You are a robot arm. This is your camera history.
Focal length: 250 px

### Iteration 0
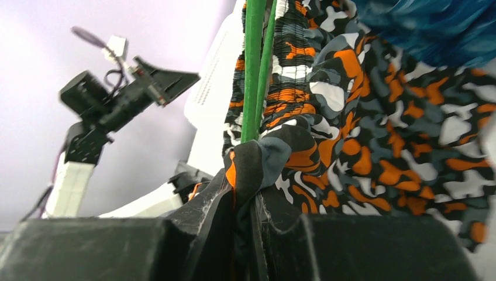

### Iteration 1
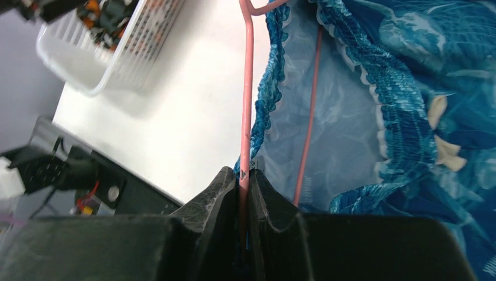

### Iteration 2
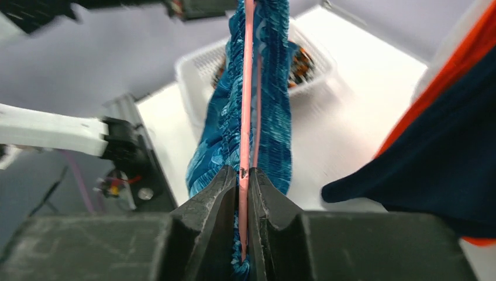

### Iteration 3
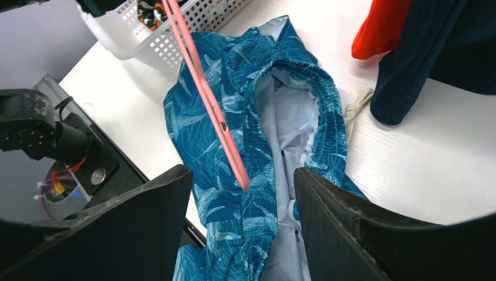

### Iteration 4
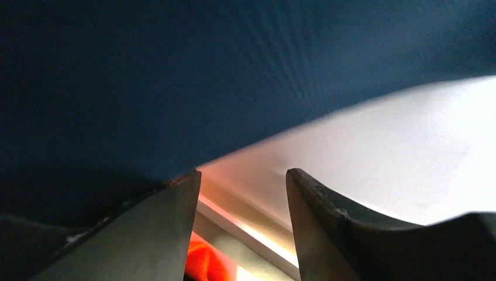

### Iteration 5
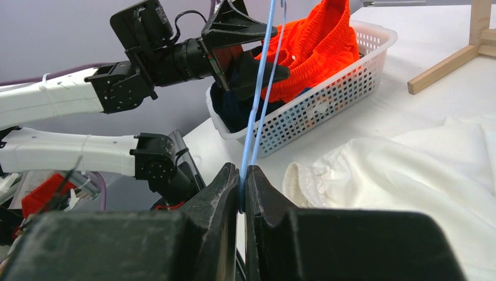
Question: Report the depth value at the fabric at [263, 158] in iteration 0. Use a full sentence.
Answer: The camera sees the fabric at [263, 158] in iteration 0 at a depth of 105 mm.

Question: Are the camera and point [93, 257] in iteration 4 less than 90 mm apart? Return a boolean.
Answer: true

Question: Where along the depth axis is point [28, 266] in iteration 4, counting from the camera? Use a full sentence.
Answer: Seen from the camera, point [28, 266] in iteration 4 lies at a depth of 38 mm.

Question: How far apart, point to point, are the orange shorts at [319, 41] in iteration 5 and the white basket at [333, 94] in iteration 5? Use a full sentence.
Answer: The Euclidean distance from the orange shorts at [319, 41] in iteration 5 to the white basket at [333, 94] in iteration 5 measures 99 mm.

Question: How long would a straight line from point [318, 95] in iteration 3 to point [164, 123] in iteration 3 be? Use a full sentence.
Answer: Taking depth into account, point [318, 95] in iteration 3 and point [164, 123] in iteration 3 are 257 mm apart.

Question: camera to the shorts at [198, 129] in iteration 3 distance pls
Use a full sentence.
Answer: The range from the camera to the shorts at [198, 129] in iteration 3 is 371 mm.

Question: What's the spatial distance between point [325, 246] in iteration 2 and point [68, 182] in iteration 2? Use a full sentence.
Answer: From point [325, 246] in iteration 2 to point [68, 182] in iteration 2 it is 786 mm.

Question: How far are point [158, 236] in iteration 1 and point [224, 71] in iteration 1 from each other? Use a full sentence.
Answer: The Euclidean distance from point [158, 236] in iteration 1 to point [224, 71] in iteration 1 measures 426 mm.

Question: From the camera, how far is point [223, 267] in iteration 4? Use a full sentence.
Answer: The camera sees point [223, 267] in iteration 4 at a depth of 189 mm.

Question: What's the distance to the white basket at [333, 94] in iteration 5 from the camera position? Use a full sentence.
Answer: The estimated depth of the white basket at [333, 94] in iteration 5 from the camera is 442 mm.

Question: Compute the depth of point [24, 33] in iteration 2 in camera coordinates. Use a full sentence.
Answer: Point [24, 33] in iteration 2 appears at a camera distance of 311 mm.

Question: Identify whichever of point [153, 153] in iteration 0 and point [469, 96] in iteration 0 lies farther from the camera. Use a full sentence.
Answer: Of point [153, 153] in iteration 0 and point [469, 96] in iteration 0, the one with the larger depth is point [153, 153] in iteration 0.

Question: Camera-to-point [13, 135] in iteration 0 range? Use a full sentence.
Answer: The image puts point [13, 135] in iteration 0 at a depth of 650 mm.

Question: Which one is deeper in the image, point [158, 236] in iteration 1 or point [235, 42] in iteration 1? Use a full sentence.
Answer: Of point [235, 42] in iteration 1 and point [158, 236] in iteration 1, the camera is farther from point [235, 42] in iteration 1.

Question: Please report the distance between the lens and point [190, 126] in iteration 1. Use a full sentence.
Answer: The scene depth at point [190, 126] in iteration 1 is 455 mm.

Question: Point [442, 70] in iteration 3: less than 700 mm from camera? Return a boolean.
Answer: true

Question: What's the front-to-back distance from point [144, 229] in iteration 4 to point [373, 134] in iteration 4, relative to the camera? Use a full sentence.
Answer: How much farther point [373, 134] in iteration 4 is than point [144, 229] in iteration 4 from the camera: 57 mm.

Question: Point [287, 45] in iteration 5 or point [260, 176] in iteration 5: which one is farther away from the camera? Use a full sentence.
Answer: Comparing point [260, 176] in iteration 5 and point [287, 45] in iteration 5, the more distant object is point [287, 45] in iteration 5.

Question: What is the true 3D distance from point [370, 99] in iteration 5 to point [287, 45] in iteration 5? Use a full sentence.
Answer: A straight line from point [370, 99] in iteration 5 to point [287, 45] in iteration 5 would be 193 mm long.

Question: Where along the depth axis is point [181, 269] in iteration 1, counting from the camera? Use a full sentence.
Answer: Along the camera's viewing axis, point [181, 269] in iteration 1 is 44 mm out.

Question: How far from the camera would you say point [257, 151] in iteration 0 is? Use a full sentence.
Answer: The camera's distance to point [257, 151] in iteration 0 comes out to 104 mm.

